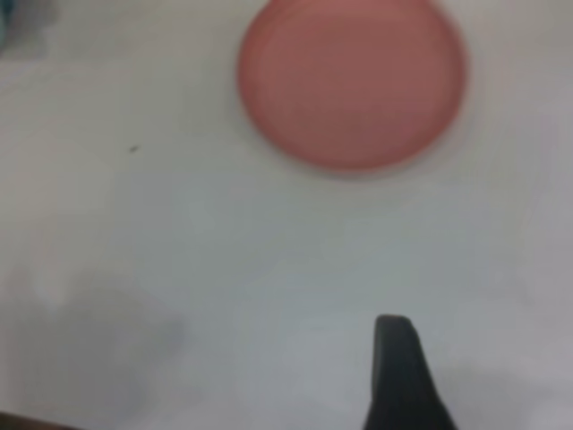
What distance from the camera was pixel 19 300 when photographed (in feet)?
1.556

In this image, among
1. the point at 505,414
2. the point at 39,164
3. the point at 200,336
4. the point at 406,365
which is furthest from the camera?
the point at 39,164

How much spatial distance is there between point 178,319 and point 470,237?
0.246 m

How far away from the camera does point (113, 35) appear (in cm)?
54.1

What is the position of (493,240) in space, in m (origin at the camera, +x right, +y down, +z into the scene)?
(0.168, 0.017, 0.435)

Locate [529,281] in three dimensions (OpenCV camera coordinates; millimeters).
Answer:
(191, 48, 423)

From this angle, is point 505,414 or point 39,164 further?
point 39,164

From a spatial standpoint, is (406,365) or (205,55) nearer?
(406,365)

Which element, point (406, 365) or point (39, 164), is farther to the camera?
point (39, 164)

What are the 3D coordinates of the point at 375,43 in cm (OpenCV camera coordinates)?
(8.6, -16.1, 50.1)

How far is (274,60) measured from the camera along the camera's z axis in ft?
1.669

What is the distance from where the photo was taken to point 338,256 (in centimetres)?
44.8

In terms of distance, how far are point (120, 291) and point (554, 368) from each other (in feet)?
1.133

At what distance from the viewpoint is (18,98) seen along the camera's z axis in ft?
1.750

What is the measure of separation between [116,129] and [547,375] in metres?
0.414

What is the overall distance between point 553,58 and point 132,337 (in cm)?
43.2

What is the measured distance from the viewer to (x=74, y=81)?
1.741 feet

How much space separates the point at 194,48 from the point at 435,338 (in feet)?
1.122

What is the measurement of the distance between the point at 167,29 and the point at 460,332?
1.270ft

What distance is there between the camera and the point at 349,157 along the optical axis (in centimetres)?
47.1

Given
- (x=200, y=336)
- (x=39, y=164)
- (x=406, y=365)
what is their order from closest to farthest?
(x=406, y=365) < (x=200, y=336) < (x=39, y=164)

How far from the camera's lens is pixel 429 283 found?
17.01 inches

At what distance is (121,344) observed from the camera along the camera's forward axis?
0.452 m
